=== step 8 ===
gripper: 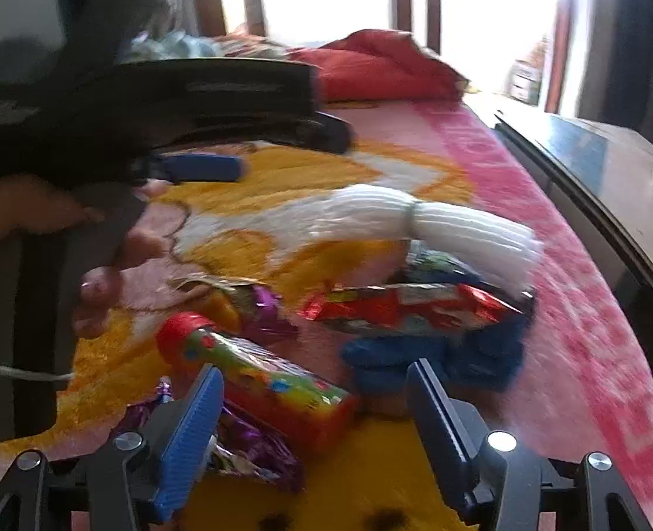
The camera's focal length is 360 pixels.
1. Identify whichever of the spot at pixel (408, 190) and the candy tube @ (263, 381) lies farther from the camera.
The spot at pixel (408, 190)
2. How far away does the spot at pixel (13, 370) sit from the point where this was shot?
9 cm
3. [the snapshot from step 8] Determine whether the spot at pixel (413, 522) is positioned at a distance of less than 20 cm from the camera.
Yes
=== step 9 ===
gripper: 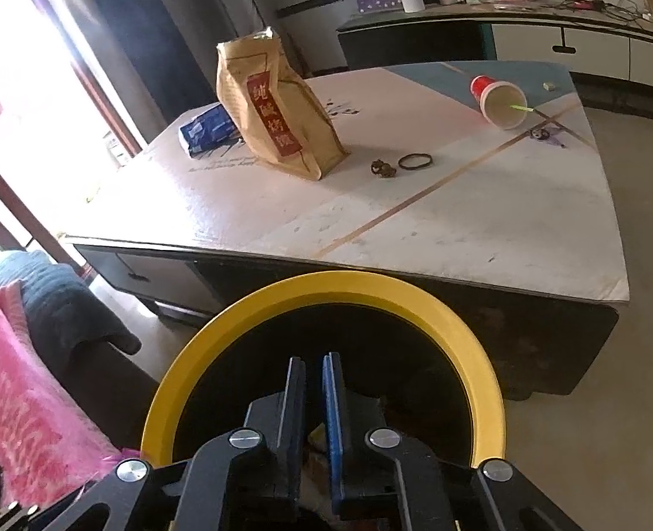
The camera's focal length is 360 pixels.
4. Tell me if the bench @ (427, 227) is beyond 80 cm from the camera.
No
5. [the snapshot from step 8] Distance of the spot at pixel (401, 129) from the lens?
39 cm
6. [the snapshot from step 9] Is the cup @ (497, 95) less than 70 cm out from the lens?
Yes
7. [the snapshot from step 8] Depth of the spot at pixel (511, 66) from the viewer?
226 cm
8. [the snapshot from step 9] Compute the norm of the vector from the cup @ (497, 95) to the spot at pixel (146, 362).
117 cm
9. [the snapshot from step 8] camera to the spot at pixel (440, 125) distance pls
40 cm
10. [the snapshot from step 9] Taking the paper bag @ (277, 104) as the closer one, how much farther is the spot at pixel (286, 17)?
134 cm
